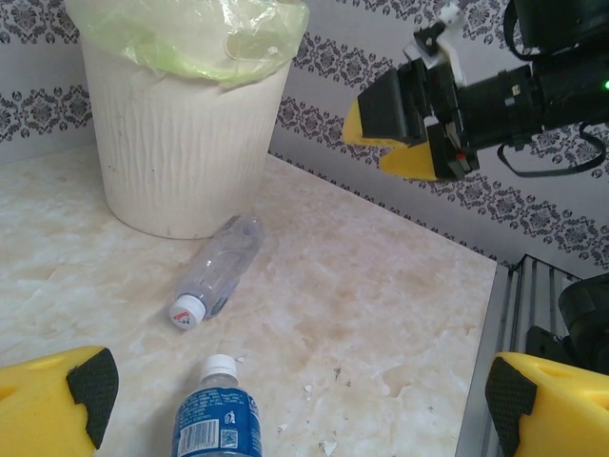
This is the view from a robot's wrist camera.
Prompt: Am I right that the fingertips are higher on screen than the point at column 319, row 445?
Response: yes

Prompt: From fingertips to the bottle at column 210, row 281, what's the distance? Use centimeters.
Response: 32.7 cm

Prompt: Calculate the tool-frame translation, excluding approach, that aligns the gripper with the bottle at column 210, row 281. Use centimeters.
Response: 9.7 cm left; 15.5 cm down

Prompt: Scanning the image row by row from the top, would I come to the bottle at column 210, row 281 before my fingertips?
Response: yes

